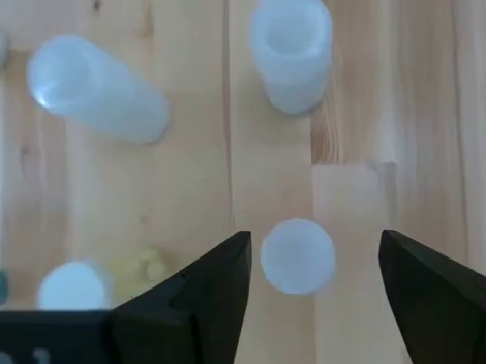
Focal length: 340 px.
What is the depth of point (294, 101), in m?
0.156
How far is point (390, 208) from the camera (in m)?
0.177
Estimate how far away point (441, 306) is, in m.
0.071
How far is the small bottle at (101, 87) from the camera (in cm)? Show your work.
Actual size: about 2.9 cm
Opposite edges: (83, 122), (117, 60)
Size in pixels = sqrt((117 - 83)^2 + (122 - 60)^2) = 71 px
Distance = focal length * actual size / size in pixels = 340 * 2.9 / 71 = 13.9 cm
